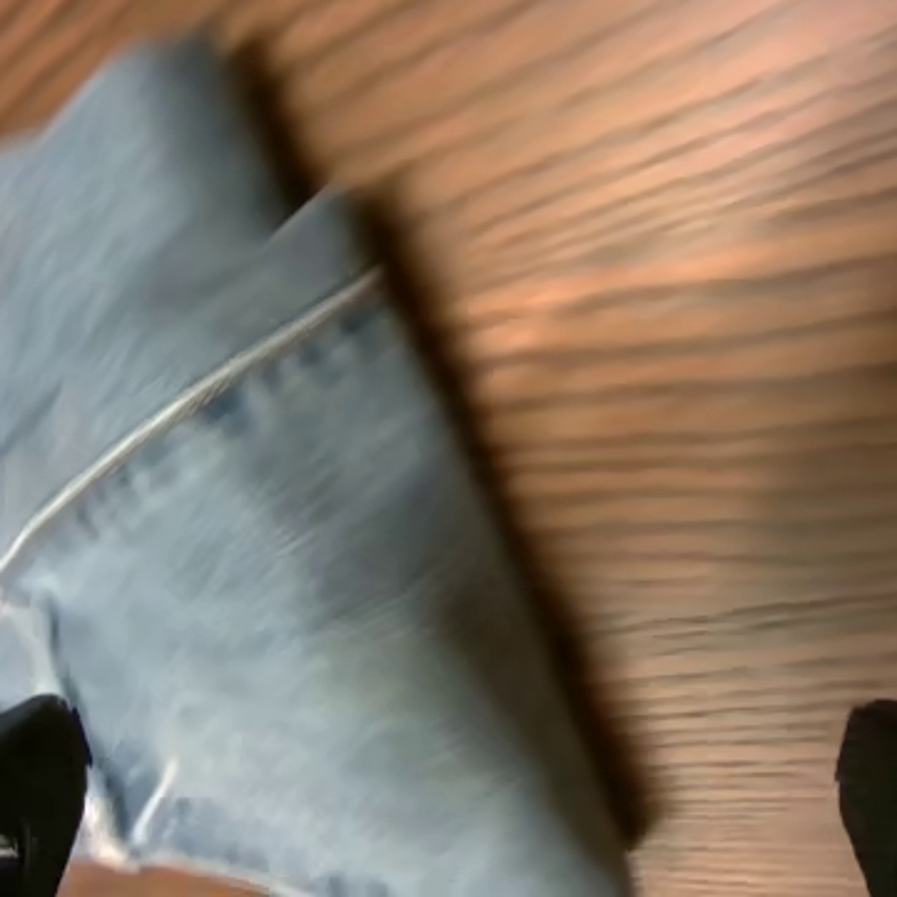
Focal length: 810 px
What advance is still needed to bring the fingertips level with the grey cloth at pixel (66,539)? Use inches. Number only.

4.1

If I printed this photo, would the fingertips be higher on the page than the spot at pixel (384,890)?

yes

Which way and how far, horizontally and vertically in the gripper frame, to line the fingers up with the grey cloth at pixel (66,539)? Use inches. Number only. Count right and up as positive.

[-4.0, -1.4]

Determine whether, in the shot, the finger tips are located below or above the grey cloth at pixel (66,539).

below

